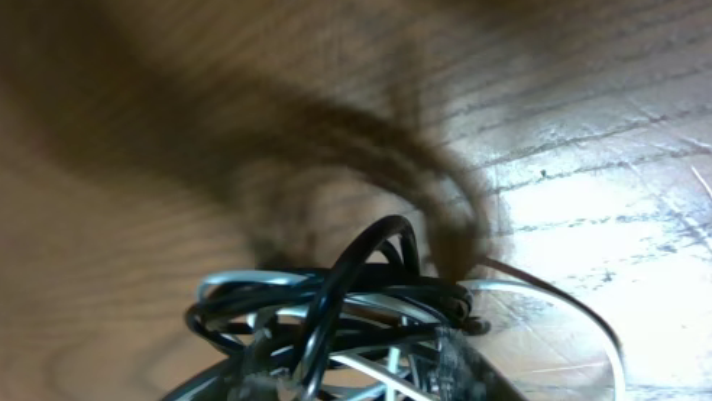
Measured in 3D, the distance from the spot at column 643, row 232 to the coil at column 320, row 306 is 83 mm.
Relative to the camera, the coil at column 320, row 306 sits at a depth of 112 mm.
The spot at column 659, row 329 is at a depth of 131 mm.
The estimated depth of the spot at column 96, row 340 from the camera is 262 mm.
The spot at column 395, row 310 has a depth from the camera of 125 mm.
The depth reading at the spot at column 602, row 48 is 104 mm.
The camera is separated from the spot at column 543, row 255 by 133 mm.
